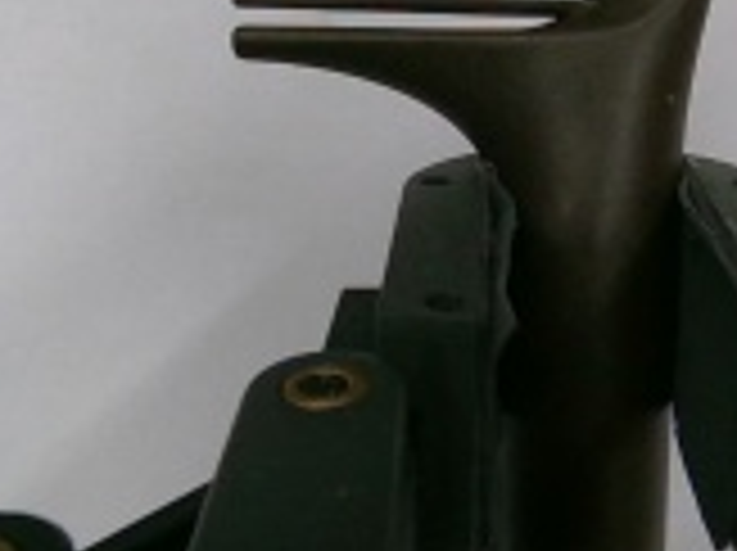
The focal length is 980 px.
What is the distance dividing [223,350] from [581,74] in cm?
8.9

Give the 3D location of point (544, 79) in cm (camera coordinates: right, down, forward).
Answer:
(1.7, -1.9, 9.2)

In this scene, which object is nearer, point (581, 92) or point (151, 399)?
point (581, 92)

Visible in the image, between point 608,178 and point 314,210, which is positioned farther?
point 314,210

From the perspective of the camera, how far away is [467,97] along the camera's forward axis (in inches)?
3.66

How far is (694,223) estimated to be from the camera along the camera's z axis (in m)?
0.091

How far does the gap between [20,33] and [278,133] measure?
5.0 centimetres

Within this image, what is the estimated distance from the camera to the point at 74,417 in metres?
0.162

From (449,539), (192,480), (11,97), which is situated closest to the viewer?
(449,539)

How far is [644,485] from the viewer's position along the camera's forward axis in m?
0.096

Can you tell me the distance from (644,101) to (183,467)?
0.098 m

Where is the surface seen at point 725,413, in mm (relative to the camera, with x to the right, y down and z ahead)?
(30, 12, 80)

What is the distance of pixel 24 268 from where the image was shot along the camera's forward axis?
6.70 inches

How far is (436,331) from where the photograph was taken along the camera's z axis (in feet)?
0.246

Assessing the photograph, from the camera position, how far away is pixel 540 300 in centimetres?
9.5

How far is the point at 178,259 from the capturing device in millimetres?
168

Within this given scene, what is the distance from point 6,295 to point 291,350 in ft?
0.155

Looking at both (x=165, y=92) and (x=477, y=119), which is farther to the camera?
(x=165, y=92)

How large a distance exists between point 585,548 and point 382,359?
0.112ft

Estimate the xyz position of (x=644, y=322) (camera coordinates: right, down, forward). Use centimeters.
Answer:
(2.7, 0.5, 9.5)

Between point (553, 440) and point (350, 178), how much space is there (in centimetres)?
8.4

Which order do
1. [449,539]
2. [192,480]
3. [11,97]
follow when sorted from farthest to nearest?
1. [11,97]
2. [192,480]
3. [449,539]

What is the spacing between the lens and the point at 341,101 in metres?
0.173
